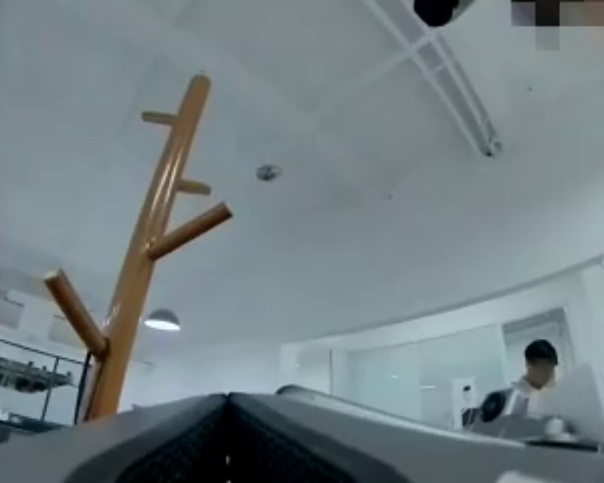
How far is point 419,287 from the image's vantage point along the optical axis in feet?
10.263

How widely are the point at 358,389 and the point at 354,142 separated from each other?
12.891ft

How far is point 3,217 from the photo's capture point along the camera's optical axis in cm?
318.0

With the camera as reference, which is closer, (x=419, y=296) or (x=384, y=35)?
(x=384, y=35)

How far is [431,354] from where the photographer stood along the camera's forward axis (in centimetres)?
446.5

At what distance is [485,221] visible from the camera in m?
2.882

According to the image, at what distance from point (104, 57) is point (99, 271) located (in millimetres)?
3956

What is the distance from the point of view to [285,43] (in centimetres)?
213.5

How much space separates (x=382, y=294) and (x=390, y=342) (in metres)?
1.850

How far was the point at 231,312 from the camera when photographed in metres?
4.554

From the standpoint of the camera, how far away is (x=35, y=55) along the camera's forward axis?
1.745 meters

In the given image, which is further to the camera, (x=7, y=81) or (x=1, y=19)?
(x=7, y=81)

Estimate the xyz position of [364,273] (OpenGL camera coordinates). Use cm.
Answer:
(71.6, -36.4, -352.1)

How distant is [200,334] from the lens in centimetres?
484.8

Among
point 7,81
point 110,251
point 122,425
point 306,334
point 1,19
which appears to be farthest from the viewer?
point 110,251

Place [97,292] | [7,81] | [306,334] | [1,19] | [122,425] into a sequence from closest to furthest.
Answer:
[122,425], [1,19], [7,81], [306,334], [97,292]

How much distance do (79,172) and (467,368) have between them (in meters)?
5.751

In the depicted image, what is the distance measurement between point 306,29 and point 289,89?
541mm

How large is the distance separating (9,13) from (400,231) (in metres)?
4.235

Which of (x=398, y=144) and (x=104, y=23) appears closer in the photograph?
(x=104, y=23)

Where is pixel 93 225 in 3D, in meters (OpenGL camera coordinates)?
(-2.937, 0.251, -3.692)

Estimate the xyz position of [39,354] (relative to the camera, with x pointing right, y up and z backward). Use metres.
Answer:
(-5.267, -2.384, -4.556)

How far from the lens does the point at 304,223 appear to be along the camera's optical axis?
4108 millimetres
